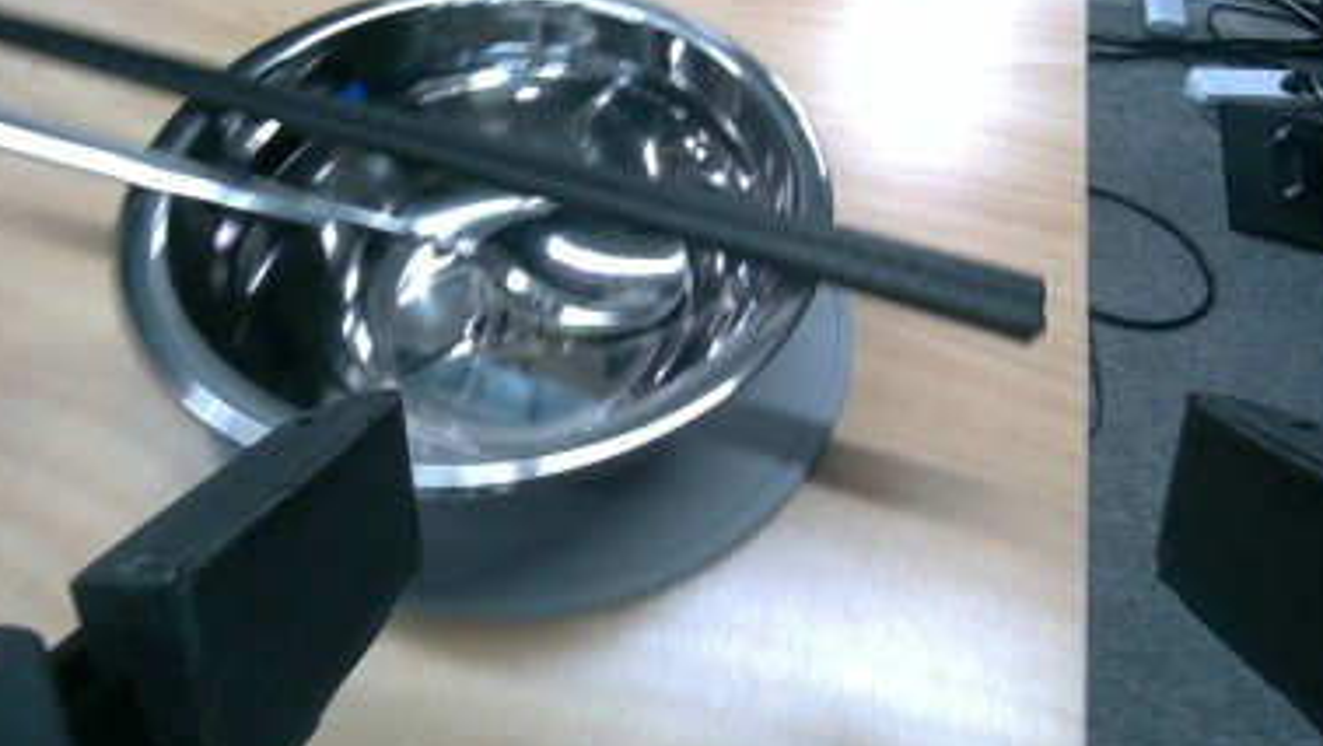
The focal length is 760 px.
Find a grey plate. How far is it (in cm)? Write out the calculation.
Position in the image: (561, 548)
Opposite edges: (420, 612), (845, 383)
Span in the image = sqrt((845 - 420)**2 + (612 - 383)**2) = 483 px
Physical span ~ 10.7 cm
Distance = focal length * physical span / span in the image = 760 * 10.7 / 483 = 16.8 cm
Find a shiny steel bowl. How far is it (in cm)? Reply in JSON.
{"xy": [292, 313], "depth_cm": 16.5}
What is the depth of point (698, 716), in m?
0.147
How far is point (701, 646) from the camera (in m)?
0.154
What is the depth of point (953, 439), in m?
0.184
